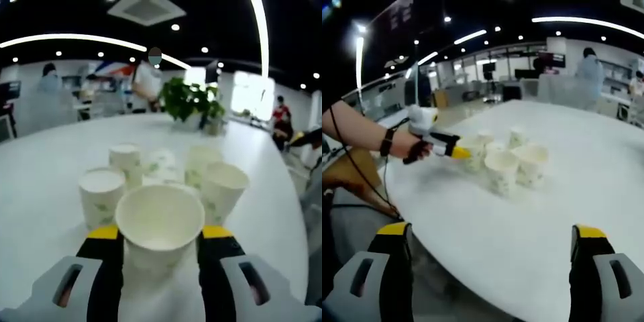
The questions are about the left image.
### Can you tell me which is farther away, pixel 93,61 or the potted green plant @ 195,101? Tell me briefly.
The farther one is pixel 93,61.

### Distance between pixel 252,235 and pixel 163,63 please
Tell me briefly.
Approximately 249.0 inches.

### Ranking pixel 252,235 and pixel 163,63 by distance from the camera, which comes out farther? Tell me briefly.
Pixel 163,63 is further away.

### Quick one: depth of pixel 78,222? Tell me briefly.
6.9 inches from the camera.

